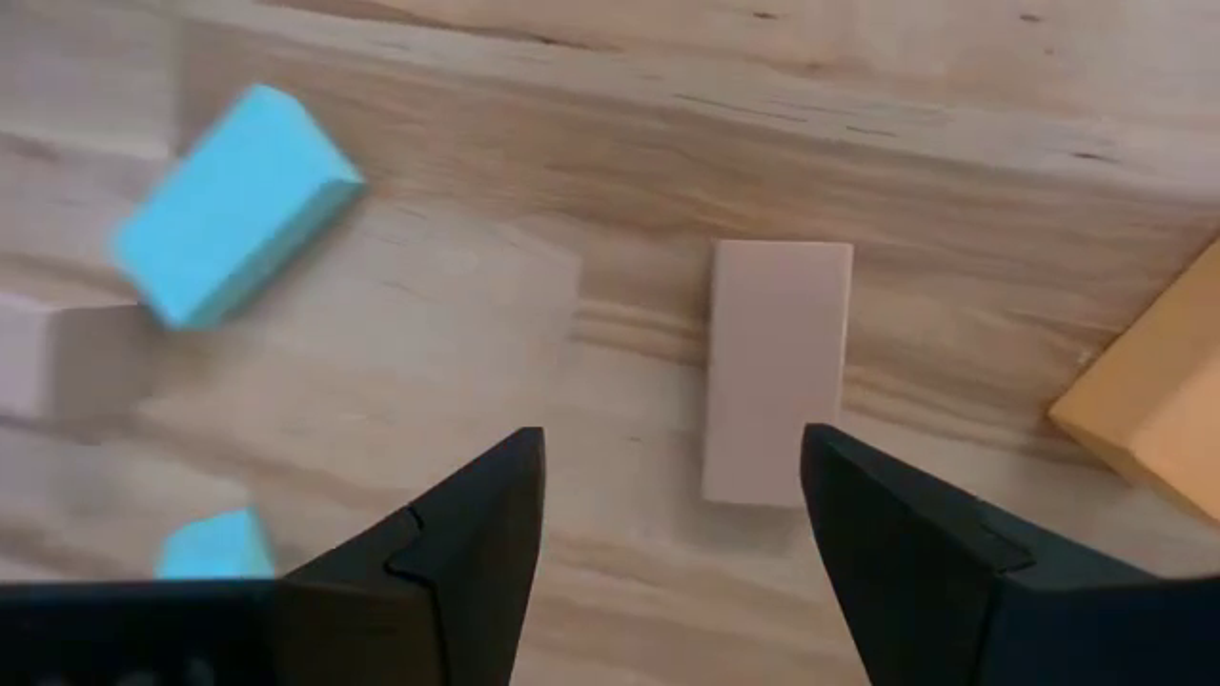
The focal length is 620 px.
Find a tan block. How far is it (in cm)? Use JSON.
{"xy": [780, 372], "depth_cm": 15.4}
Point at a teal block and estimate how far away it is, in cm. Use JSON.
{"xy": [233, 206], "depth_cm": 15.4}
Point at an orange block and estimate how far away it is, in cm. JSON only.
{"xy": [1154, 389], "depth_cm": 11.9}
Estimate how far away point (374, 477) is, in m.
0.174
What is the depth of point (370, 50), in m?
0.159
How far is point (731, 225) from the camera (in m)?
0.151
